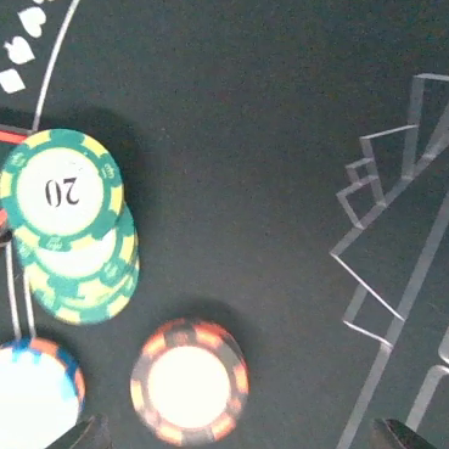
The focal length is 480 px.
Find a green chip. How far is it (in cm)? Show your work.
Location: (59, 181)
Edges: (60, 129), (60, 250)
Span in pixels = 250 - 129 = 121 px
Actual span: about 3.8 cm
Distance from the camera = focal length * actual span / span in pixels = 480 * 3.8 / 121 = 15.1 cm
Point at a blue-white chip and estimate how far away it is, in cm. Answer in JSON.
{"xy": [24, 394], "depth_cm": 16.5}
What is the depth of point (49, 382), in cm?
16.5
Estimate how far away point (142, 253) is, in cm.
17.1
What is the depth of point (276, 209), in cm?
17.0
